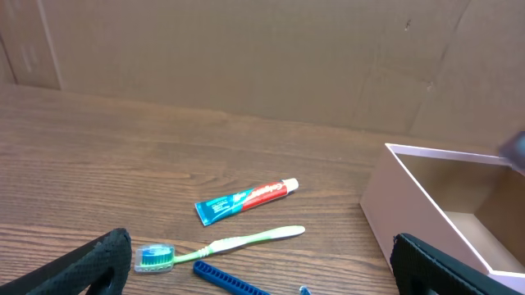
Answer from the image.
(1) Say whether the toothpaste tube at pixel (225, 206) is less than 50 centimetres from the pincer tips.
Solution: Yes.
(2) What lateral offset do the fingertips have to make up to be aligned with the green toothbrush? [cm] Reply in plain English.
Solution: Around 10.1 centimetres left.
(3) How far away along the pointing direction is the green toothbrush from the gripper fingertips? [cm] Reply in plain English.
Solution: 10.7 centimetres.
